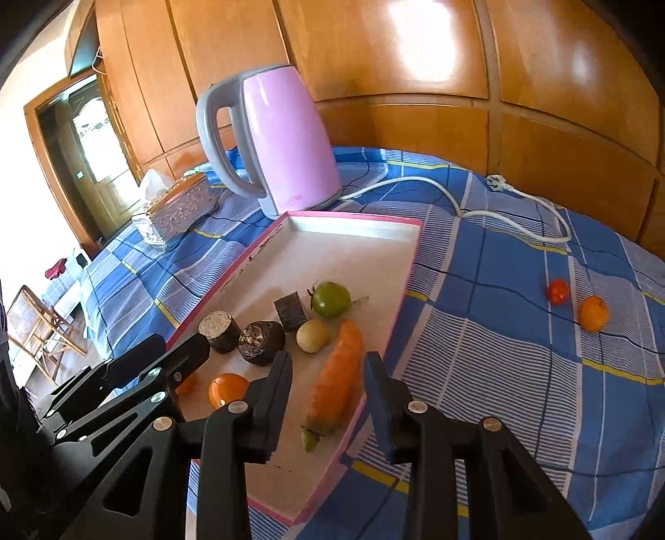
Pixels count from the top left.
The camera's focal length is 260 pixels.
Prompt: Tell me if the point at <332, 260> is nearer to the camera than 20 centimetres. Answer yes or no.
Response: No.

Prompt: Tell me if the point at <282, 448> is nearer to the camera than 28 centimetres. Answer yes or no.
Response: Yes.

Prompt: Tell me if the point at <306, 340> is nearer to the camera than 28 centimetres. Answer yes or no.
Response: Yes.

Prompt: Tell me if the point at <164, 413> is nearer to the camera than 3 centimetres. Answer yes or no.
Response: No.

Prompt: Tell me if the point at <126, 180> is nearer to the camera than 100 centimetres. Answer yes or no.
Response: No.

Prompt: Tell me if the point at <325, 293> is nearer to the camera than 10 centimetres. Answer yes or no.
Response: No.

